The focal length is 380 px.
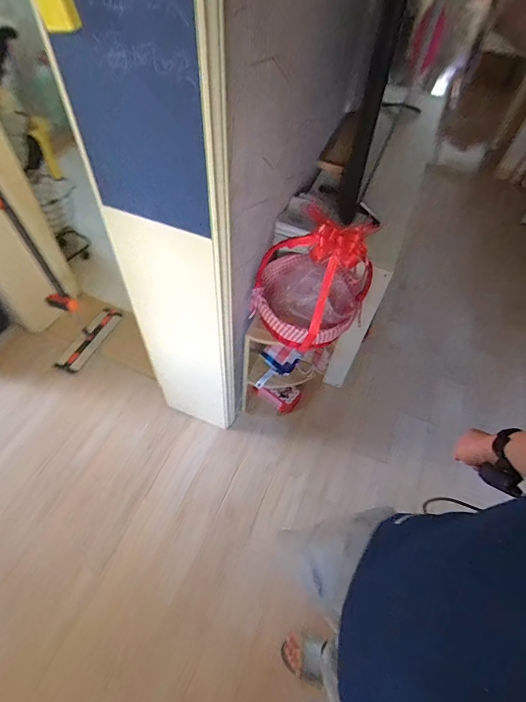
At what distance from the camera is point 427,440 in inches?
72.82

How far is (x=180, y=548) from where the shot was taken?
5.027 ft

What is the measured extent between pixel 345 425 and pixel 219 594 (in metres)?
0.872

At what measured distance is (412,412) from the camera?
6.146ft

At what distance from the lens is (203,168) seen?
2.455 ft

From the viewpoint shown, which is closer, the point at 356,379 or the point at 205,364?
the point at 205,364

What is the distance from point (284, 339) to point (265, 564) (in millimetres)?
928

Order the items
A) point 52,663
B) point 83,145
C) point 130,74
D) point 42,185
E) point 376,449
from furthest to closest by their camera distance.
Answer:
point 42,185, point 376,449, point 52,663, point 83,145, point 130,74

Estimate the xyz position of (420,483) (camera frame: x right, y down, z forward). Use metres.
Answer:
(0.714, 0.598, 1.736)

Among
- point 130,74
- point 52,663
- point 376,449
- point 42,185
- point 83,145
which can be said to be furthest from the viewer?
point 42,185

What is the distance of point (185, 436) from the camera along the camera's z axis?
1686 mm

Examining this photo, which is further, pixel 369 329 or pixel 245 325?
pixel 369 329

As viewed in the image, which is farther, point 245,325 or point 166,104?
point 245,325

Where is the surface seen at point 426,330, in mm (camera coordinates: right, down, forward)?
(808, -102, 1901)

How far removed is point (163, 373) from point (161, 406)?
63.3cm

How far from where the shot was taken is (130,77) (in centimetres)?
66.8

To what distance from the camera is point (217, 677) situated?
4.381 ft

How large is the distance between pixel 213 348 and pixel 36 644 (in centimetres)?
117.6

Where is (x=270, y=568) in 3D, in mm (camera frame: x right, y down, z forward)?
(29, 855, 1509)

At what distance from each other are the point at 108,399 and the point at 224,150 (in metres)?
1.637

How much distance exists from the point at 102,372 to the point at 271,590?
1301 millimetres

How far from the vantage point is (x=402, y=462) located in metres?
1.786

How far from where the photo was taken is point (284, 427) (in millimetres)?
1733
